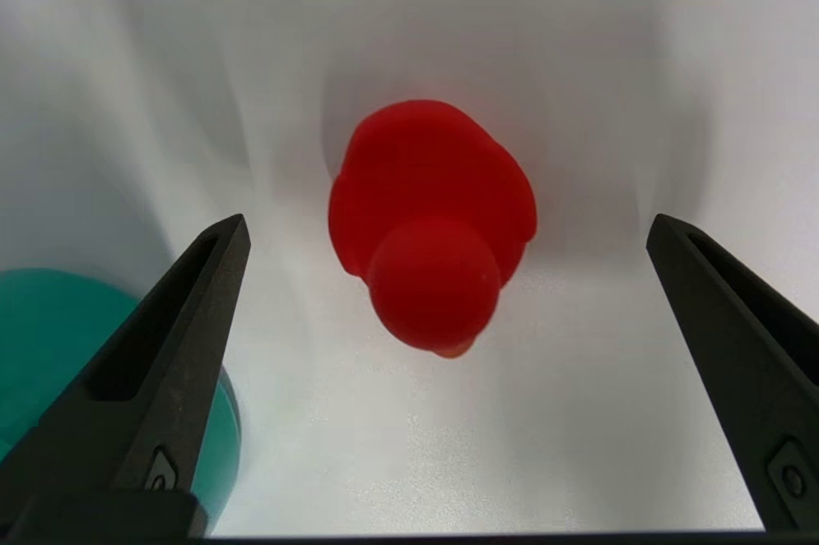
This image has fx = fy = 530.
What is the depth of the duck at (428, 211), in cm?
11.0
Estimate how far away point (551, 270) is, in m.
0.139
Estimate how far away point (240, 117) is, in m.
0.134
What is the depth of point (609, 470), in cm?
15.8
